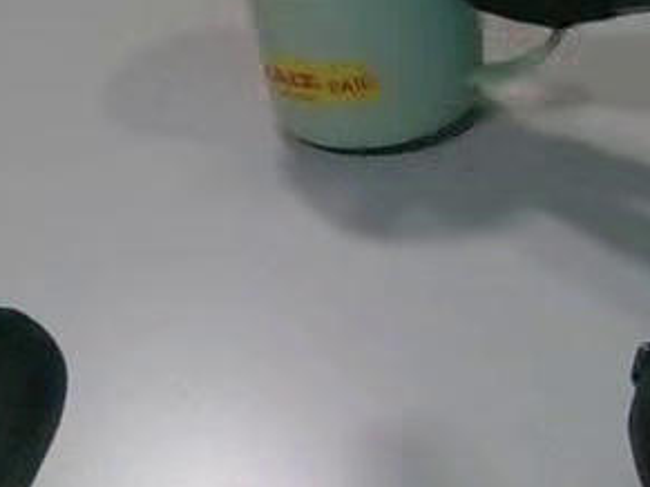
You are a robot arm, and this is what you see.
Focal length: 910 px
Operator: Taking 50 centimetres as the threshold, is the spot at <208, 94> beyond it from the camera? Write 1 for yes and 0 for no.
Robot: 0
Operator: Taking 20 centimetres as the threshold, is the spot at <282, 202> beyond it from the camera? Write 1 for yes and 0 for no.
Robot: 1
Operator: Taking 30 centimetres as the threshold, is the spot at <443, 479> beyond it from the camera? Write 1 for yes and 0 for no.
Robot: 0
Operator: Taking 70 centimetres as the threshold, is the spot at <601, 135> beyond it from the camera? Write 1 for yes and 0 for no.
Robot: 0
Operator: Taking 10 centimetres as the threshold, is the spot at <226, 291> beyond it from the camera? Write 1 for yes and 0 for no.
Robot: 1
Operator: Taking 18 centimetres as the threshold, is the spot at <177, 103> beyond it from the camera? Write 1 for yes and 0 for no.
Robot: 1
